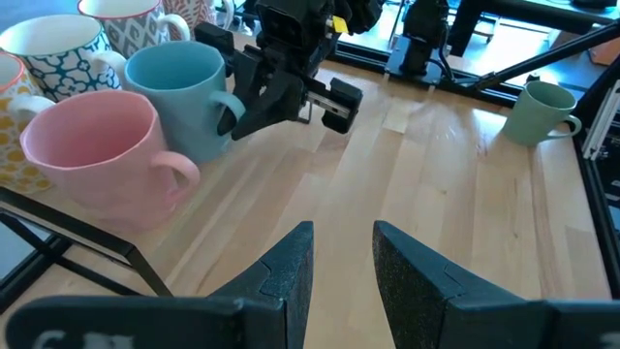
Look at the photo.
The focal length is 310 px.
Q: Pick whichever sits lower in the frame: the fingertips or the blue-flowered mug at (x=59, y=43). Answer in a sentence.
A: The fingertips are lower in the frame.
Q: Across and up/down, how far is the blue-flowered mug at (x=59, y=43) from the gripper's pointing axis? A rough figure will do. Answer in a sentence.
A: In the end effector's frame, pointing the fingers straight at the blue-flowered mug at (x=59, y=43) calls for a shift of 24 cm left and 7 cm up.
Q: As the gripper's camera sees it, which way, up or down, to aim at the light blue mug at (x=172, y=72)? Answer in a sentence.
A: To line up on the light blue mug at (x=172, y=72), the camera view shows the gripper should go up.
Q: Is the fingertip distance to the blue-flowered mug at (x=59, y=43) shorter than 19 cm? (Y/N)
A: N.
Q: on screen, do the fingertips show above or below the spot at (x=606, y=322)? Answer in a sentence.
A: The fingertips appear above the spot at (x=606, y=322) in the picture.
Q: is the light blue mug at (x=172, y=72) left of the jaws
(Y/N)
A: Y.
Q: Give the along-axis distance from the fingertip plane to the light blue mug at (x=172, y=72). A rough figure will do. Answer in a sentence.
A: In the pointing direction, the distance still to close between the jaws and the light blue mug at (x=172, y=72) is 22 cm.
